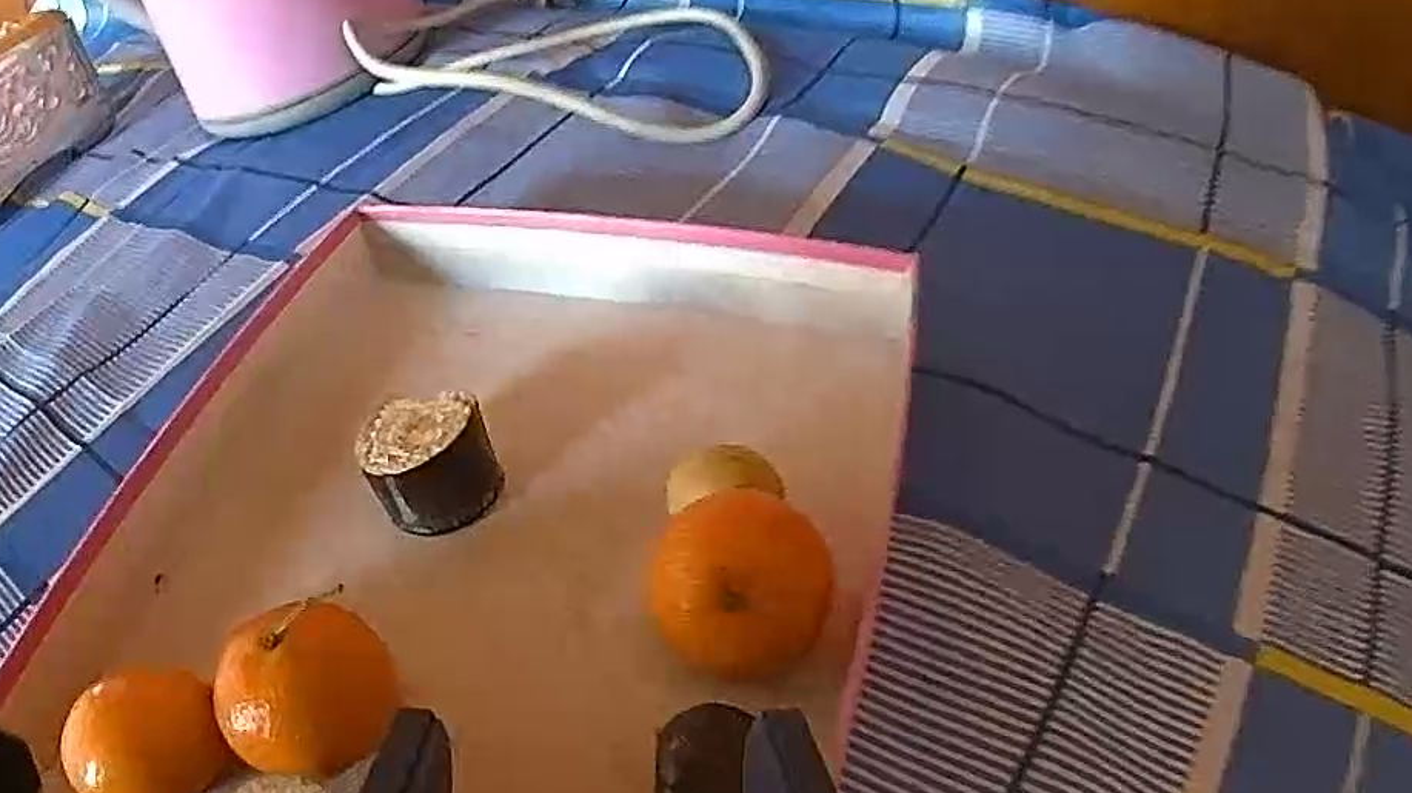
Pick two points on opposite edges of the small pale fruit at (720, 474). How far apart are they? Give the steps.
Real size ≈ 2.5 cm
Endpoints: (667, 483), (773, 466)
Apparent size = √((773 - 667)² + (483 - 466)²) = 107 px
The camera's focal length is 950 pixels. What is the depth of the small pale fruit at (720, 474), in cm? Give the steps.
Depth = focal length × real size / apparent size = 950 × 2.5 / 107 = 22.2 cm
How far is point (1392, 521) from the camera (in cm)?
19.7
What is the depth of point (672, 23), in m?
0.445
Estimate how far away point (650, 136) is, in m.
0.360
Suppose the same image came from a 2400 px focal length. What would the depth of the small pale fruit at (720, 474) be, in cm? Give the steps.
Depth = focal length × real size / apparent size = 2400 × 2.5 / 107 = 56.1 cm
